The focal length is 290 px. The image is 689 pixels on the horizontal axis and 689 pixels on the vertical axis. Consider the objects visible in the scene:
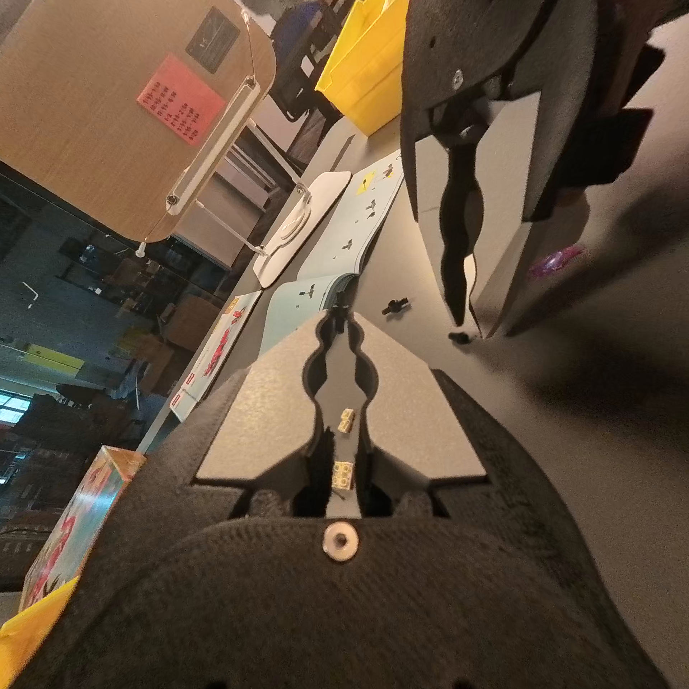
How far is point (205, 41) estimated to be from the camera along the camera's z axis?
382mm

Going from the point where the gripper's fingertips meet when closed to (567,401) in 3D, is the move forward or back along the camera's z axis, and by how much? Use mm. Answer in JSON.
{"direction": "back", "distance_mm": 22}

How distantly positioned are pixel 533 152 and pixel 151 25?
52.4 cm

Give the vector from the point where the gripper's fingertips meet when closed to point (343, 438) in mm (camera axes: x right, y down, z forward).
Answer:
(-1, 83, 58)

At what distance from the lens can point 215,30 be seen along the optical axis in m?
0.382

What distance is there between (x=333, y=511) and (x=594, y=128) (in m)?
0.224

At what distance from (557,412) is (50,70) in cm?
61.0

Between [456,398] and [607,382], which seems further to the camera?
[607,382]

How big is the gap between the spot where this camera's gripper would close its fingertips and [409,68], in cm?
12.0

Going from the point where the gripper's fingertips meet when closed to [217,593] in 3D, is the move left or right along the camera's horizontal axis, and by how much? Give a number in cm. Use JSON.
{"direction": "left", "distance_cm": 2.0}

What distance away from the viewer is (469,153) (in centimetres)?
13.8

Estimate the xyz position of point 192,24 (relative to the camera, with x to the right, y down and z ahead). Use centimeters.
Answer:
(-19.7, -41.5, 37.5)

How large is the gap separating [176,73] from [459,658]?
57.4cm

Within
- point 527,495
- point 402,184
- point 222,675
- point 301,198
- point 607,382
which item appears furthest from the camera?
point 301,198

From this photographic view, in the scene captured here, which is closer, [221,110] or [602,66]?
[602,66]

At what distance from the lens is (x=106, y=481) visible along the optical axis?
0.356 metres

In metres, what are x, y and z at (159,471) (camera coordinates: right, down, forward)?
(-0.042, 0.029, 0.065)

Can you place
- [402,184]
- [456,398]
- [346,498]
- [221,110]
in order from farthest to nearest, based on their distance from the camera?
1. [221,110]
2. [402,184]
3. [346,498]
4. [456,398]

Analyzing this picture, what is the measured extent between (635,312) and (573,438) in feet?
0.207

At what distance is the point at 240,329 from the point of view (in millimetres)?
465

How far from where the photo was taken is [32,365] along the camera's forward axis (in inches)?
155.59

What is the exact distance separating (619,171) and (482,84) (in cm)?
6.2

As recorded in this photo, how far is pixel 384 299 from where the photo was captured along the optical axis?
25.2cm

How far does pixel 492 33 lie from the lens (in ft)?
0.331

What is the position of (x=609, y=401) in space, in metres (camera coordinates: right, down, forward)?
(0.110, 0.024, 0.120)

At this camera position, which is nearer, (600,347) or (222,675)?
(222,675)

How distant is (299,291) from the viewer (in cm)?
32.3
